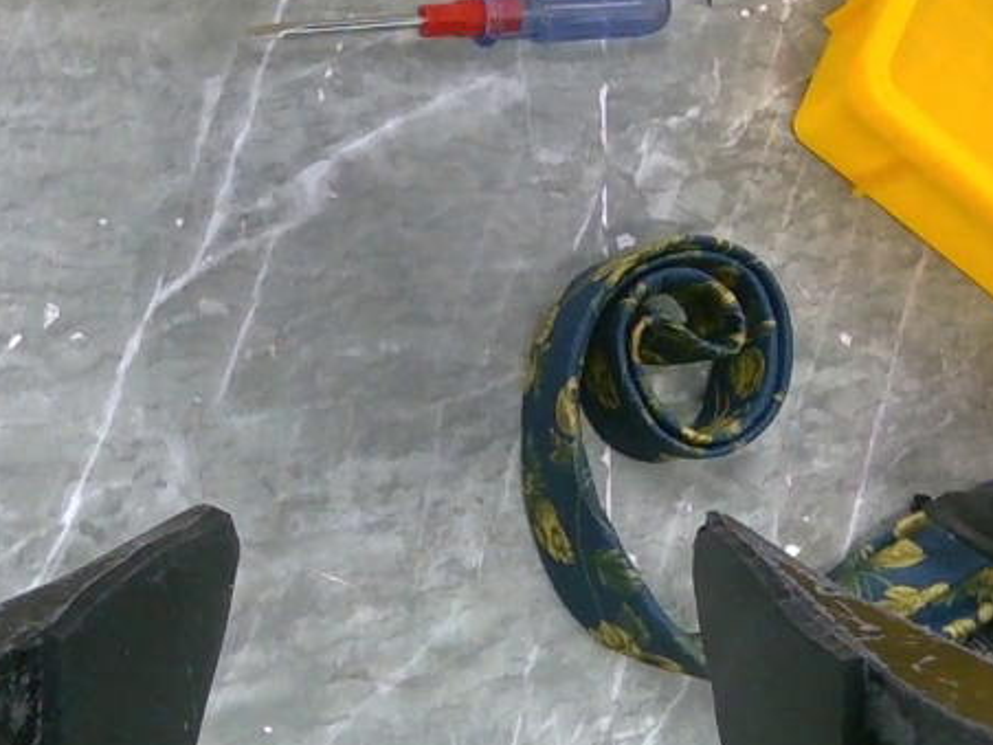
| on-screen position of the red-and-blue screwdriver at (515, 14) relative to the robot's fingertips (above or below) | above |
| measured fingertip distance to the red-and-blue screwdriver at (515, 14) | 25.1 cm |
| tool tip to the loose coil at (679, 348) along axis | 15.7 cm |
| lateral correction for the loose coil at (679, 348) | 7.1 cm to the right |
